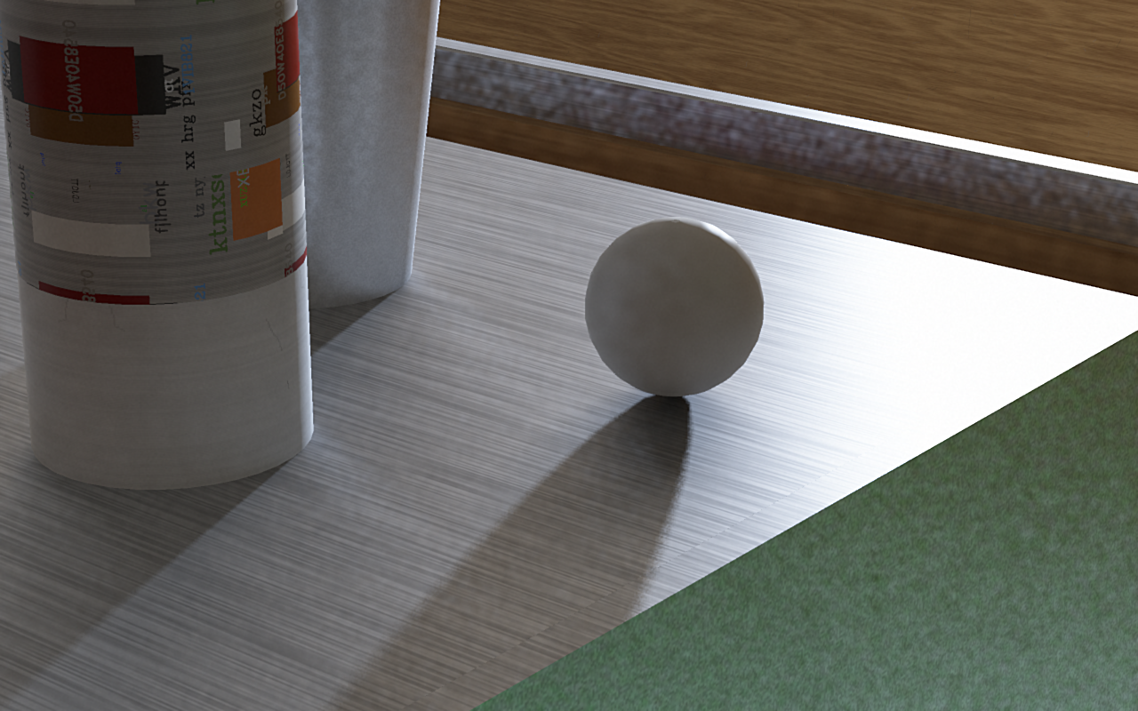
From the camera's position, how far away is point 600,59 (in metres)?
4.385

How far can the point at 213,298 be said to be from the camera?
499 mm

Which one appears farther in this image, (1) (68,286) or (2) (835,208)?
(2) (835,208)

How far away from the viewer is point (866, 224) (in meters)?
0.811

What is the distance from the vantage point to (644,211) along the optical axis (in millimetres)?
690

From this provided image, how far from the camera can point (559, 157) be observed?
0.887 metres

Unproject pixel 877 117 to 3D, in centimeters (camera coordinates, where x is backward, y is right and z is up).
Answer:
(-401.6, 49.6, 38.2)

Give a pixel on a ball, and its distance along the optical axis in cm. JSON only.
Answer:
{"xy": [674, 307], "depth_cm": 53.5}

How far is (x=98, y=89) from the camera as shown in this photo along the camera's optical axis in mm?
481

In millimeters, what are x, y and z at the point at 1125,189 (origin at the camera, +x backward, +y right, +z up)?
(-757, 168, 50)

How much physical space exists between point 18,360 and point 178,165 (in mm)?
113

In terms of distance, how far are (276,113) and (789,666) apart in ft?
0.496

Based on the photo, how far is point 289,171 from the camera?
50.8cm

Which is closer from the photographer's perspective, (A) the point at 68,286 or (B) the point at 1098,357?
(A) the point at 68,286

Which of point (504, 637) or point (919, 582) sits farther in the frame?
point (919, 582)

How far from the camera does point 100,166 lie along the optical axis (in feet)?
1.597

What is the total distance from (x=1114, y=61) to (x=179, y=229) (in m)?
3.353

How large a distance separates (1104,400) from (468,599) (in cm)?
19.8
